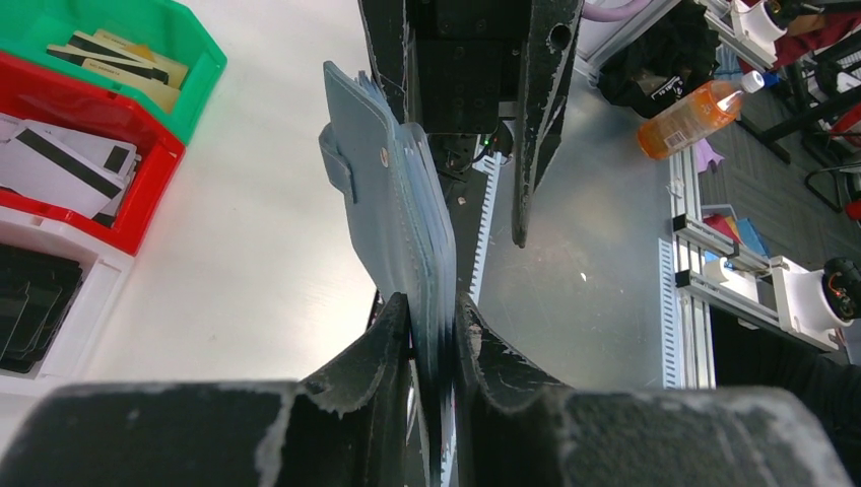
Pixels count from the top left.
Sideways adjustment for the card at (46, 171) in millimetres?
left by 334
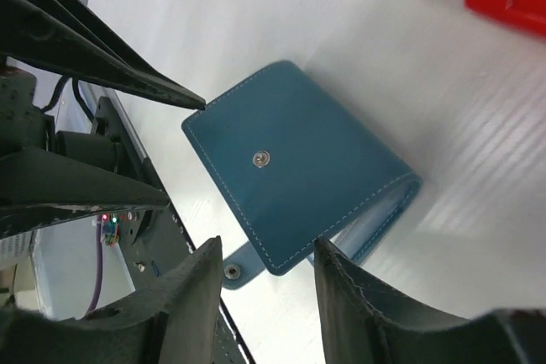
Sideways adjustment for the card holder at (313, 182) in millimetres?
right by 20
